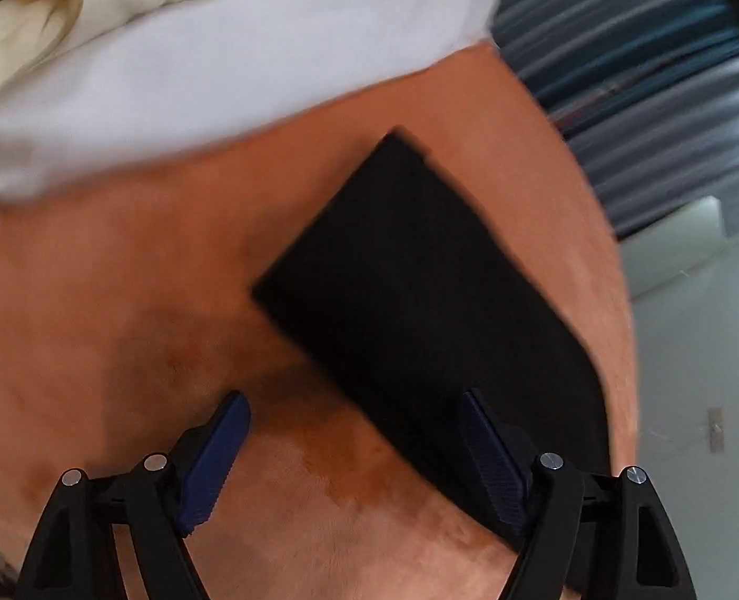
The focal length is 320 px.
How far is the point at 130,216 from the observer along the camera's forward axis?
0.11 meters

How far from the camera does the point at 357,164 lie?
0.21 m

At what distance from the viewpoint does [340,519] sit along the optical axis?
0.408 ft

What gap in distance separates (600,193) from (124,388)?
2.36 metres

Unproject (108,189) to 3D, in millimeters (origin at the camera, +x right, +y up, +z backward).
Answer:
(-110, 49, -101)

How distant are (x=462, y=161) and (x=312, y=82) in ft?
0.64

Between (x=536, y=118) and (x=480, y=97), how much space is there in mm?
590

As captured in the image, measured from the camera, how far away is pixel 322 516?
12.0 cm

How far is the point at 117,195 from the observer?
0.10 m

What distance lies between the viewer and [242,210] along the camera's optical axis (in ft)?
0.47

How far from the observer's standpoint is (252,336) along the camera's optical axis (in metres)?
0.13

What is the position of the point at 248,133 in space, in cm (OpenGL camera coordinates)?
(-6.5, 9.2, -15.5)

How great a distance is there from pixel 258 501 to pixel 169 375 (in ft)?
0.20

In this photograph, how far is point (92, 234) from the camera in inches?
3.69

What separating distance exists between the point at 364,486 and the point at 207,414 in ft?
0.26

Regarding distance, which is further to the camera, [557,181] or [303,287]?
[557,181]

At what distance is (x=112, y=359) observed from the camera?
0.09m

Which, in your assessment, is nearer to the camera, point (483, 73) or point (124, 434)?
point (124, 434)

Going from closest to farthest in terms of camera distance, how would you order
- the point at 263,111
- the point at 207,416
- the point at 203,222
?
the point at 207,416 → the point at 203,222 → the point at 263,111

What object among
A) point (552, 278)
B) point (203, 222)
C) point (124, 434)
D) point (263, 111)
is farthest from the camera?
point (552, 278)

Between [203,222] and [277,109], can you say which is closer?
[203,222]

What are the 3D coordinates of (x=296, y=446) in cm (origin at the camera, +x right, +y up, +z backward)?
(-3.0, -6.1, -12.5)

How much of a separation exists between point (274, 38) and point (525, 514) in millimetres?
293
